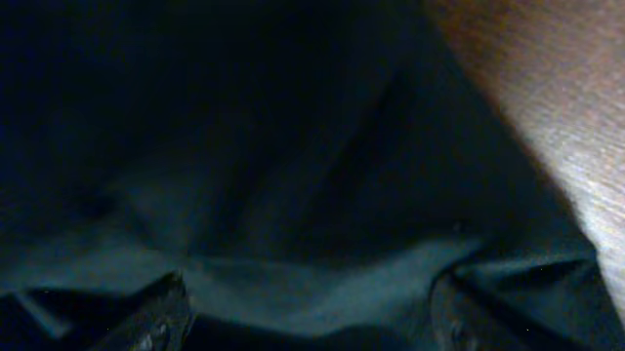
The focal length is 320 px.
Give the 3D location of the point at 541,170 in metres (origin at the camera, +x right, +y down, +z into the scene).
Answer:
(0.062, -0.001, 0.084)

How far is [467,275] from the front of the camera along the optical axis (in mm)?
95

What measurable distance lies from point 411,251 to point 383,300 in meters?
0.024

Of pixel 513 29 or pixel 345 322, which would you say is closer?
pixel 513 29

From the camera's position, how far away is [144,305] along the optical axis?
0.236 feet

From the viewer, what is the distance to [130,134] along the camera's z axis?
0.103 metres

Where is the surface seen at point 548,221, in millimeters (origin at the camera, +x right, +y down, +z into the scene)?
(67, 13, 88)

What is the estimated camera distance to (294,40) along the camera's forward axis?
8.2 cm

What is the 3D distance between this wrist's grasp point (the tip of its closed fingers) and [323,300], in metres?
0.020

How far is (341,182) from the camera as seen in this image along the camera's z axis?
95 millimetres

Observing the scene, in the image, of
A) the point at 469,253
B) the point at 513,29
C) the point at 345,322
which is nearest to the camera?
the point at 513,29

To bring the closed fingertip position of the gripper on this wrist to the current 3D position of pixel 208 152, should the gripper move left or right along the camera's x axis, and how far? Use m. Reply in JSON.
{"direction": "left", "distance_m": 0.032}

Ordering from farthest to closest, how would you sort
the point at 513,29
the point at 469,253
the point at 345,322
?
the point at 345,322, the point at 469,253, the point at 513,29

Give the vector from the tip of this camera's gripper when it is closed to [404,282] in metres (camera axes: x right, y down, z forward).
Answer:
(0.031, 0.000, 0.007)

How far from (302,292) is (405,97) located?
74 millimetres

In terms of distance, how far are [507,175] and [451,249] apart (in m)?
0.026

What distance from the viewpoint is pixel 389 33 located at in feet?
0.251

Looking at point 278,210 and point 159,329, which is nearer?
point 159,329

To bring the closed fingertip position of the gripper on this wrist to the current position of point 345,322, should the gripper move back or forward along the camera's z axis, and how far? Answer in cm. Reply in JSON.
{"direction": "forward", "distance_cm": 2.1}

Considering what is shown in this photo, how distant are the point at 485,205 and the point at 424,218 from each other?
17 mm

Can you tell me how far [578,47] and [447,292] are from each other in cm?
6.7

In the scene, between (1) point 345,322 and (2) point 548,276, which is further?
(1) point 345,322

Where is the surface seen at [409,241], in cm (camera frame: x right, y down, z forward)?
(3.0, 2.0, 9.6)

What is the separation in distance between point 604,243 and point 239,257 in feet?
0.361

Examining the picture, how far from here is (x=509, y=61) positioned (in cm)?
7.4

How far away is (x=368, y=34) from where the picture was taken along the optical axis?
0.254ft

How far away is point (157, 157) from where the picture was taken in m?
0.104
